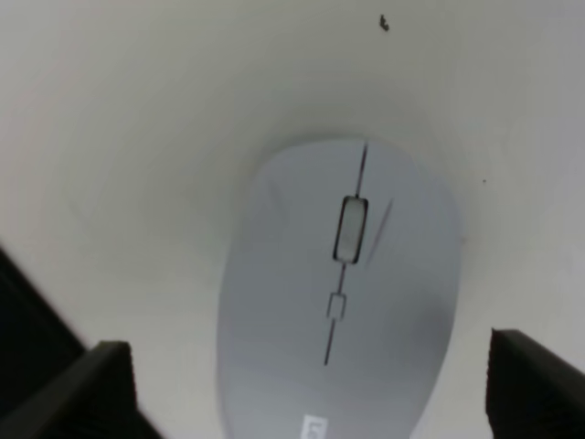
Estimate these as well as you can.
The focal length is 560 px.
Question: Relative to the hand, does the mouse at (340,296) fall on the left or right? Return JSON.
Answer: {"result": "right"}

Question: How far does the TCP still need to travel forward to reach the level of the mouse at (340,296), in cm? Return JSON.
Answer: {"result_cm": 3.8}

